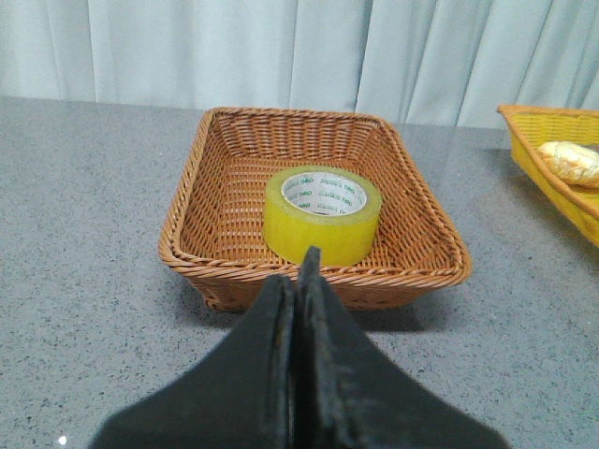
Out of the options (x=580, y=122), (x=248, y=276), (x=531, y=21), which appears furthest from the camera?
(x=531, y=21)

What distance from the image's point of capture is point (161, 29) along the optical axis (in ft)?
2.335

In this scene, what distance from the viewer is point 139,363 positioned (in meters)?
0.330

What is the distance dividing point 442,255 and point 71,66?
25.51 inches

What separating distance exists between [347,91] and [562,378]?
0.551m

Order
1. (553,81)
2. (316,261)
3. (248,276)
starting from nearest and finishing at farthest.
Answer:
(316,261) → (248,276) → (553,81)

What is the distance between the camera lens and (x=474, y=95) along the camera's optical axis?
806mm

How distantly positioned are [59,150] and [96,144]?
4.6cm

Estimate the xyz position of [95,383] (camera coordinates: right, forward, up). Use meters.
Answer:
(-0.138, 0.313, -0.122)

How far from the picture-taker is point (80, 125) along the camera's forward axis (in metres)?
0.682

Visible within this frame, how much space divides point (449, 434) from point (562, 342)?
0.396 meters

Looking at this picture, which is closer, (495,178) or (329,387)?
(329,387)

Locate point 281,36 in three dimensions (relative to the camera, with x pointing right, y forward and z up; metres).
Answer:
(-0.030, 0.726, 0.263)

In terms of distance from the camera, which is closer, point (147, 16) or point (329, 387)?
point (329, 387)

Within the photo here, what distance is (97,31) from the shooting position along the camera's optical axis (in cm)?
70.1

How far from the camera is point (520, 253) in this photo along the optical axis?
0.493 meters

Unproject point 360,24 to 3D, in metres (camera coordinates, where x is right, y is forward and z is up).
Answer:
(0.095, 0.725, 0.281)

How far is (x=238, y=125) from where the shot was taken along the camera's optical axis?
1.990 feet

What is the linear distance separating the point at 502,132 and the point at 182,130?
0.552 meters

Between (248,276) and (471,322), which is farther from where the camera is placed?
(471,322)

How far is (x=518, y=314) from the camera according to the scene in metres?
0.410

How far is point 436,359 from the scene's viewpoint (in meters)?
0.357

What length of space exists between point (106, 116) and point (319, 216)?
48.0 centimetres
